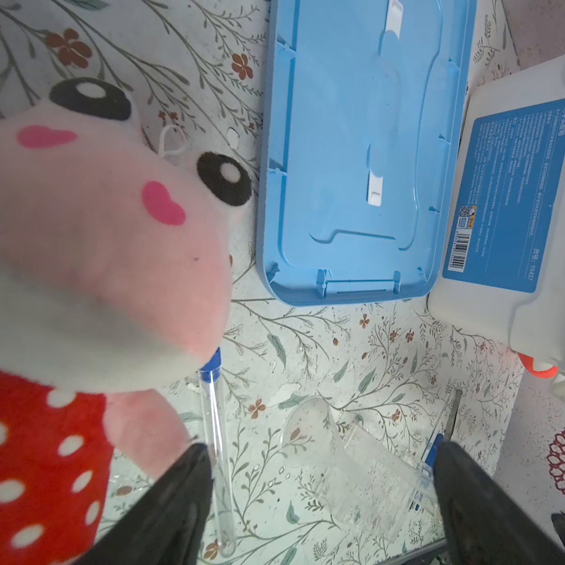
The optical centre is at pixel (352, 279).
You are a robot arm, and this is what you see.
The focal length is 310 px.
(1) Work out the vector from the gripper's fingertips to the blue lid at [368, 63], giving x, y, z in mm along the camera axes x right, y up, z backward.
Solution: (36, 222, -172)
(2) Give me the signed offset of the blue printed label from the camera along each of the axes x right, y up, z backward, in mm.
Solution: (205, 140, -335)
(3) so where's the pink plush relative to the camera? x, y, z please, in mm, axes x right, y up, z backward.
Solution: (-77, 11, -94)
